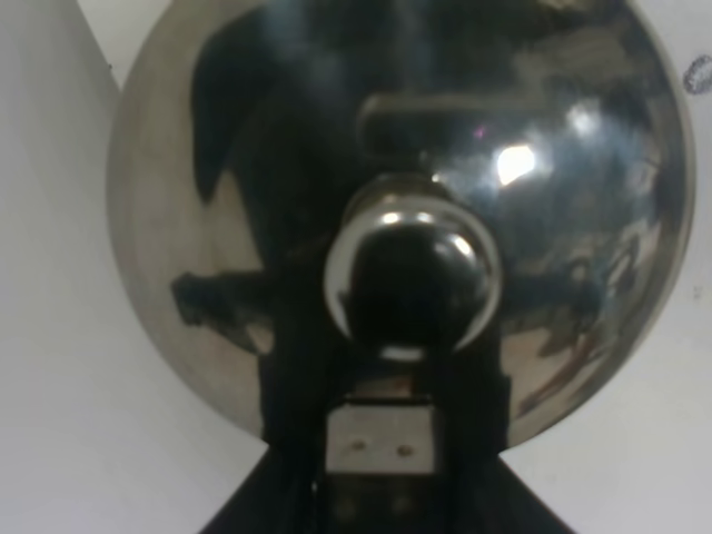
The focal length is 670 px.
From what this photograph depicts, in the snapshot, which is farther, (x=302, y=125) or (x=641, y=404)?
(x=641, y=404)

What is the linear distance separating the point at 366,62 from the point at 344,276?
1.10 inches

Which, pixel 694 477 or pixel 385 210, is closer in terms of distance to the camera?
pixel 385 210

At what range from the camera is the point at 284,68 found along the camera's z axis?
0.283 ft

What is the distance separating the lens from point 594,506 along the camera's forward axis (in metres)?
0.22

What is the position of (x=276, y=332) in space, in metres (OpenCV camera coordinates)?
(-0.012, 0.008, 0.093)

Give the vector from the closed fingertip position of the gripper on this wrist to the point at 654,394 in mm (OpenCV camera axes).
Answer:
(79, 4, 67)

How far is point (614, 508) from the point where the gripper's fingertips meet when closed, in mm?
133

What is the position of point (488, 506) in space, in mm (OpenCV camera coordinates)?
(16, 30, 88)

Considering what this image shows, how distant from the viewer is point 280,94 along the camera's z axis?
0.09 m

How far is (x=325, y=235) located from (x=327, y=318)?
11mm

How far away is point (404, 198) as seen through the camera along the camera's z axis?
7.6 centimetres

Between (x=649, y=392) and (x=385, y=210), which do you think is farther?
(x=649, y=392)

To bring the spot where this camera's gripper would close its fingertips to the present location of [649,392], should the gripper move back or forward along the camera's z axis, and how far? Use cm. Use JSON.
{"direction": "forward", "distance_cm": 6.8}

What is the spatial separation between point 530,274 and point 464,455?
30mm

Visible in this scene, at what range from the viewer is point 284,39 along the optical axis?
8.6 centimetres

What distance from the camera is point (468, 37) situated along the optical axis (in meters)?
0.09

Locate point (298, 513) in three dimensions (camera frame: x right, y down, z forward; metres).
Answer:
(-0.008, 0.031, 0.087)

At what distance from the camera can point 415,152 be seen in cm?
8.3

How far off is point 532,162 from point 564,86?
0.01m

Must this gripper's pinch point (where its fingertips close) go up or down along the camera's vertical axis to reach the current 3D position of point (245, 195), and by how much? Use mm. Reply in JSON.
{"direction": "up", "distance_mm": 40}

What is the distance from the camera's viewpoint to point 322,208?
3.43 inches

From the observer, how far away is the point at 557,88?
0.283 ft
